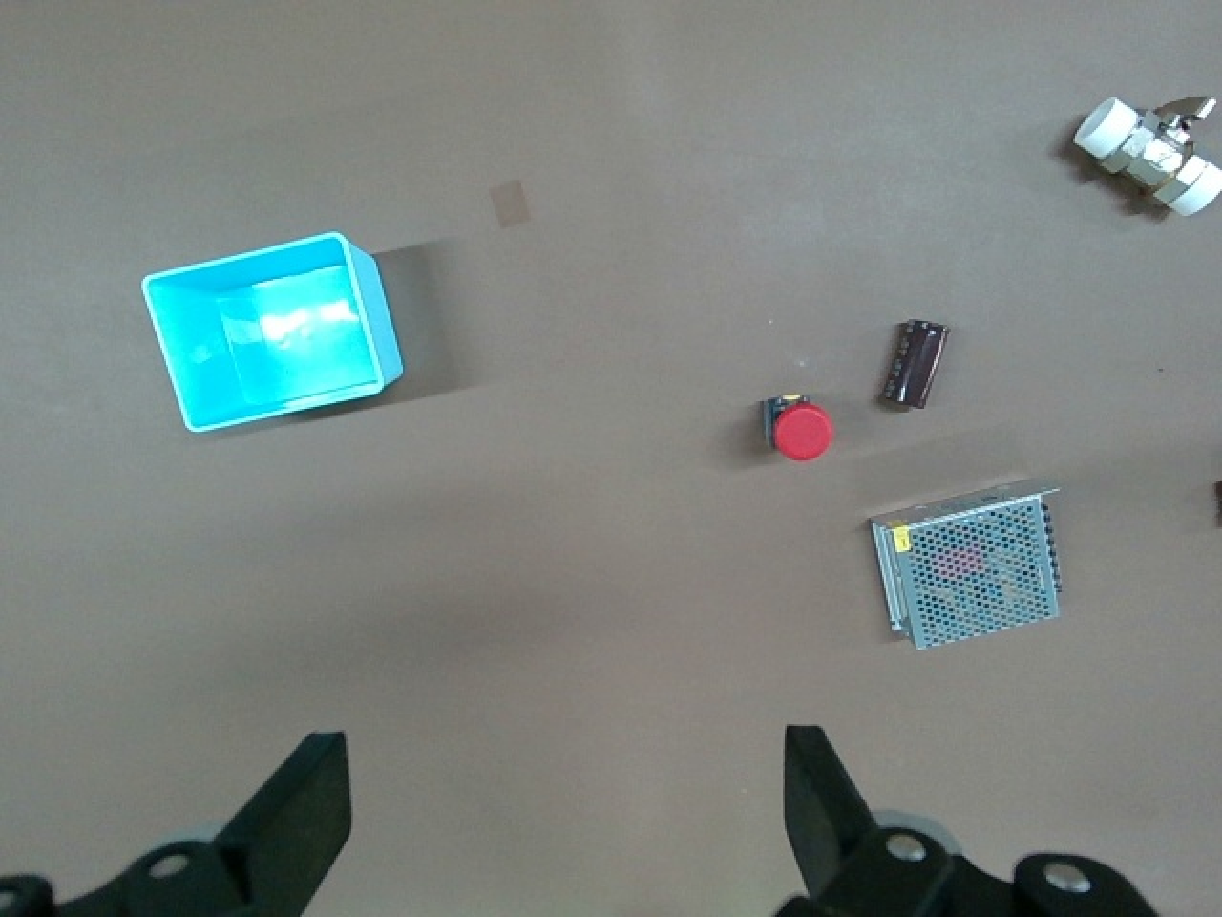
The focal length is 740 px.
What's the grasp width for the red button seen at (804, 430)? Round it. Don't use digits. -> four centimetres
